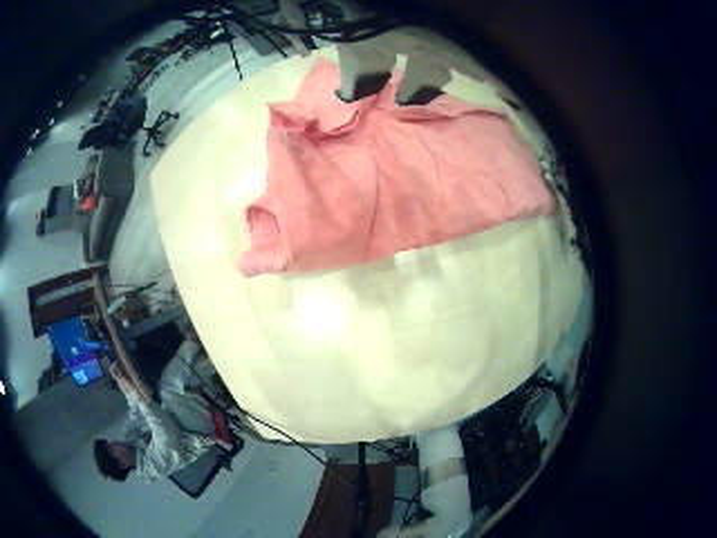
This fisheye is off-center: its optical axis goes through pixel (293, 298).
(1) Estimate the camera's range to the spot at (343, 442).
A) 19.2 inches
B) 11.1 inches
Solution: B
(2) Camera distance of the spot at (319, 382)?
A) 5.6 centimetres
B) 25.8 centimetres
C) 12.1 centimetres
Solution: B
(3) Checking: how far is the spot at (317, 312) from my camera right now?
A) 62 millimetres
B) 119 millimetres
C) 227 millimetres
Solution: C
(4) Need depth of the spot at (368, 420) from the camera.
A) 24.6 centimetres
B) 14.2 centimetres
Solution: A
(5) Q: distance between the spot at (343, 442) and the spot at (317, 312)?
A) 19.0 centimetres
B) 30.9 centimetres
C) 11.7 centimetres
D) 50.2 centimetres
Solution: B
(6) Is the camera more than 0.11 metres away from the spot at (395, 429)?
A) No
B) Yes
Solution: B
